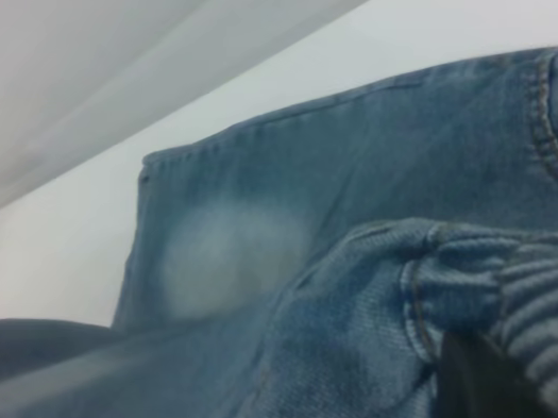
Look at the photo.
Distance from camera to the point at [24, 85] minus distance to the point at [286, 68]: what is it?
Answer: 7.6 inches
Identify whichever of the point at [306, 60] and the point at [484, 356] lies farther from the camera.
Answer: the point at [306, 60]
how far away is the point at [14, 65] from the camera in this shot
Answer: 25.9 inches
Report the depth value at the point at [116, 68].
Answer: 25.9 inches
